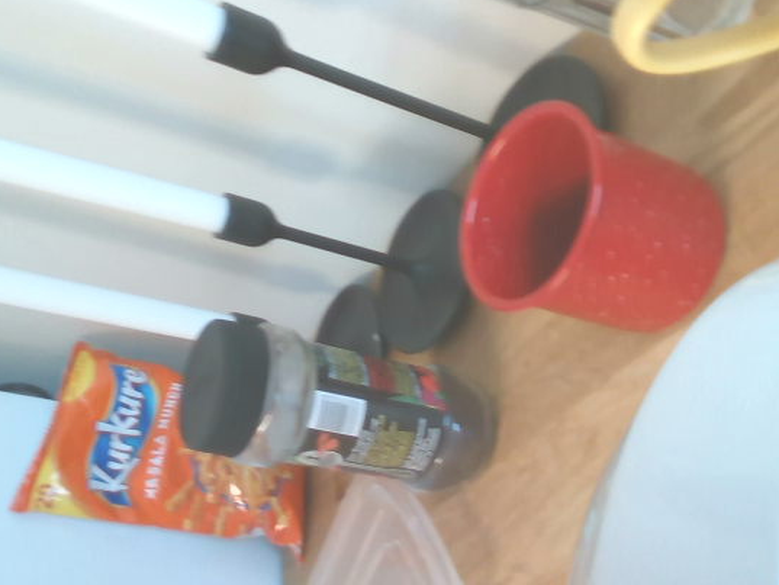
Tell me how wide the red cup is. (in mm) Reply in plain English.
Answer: Side to side, the width of the red cup is about 70 millimetres.
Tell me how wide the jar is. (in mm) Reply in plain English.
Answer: Side to side, the width of the jar is about 55 millimetres.
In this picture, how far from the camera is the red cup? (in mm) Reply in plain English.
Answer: Measured from the camera, the red cup is 315 millimetres away.
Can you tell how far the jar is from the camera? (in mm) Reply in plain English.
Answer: The scene depth at the jar is 411 millimetres.
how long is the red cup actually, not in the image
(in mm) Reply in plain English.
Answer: Taking its longest dimension, the red cup measures about 104 millimetres.
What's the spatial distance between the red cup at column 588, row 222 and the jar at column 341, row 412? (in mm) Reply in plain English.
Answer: The red cup and the jar are 158 millimetres apart.
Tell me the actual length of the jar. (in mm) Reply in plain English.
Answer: The object referred to as the jar is roughly 158 millimetres long.
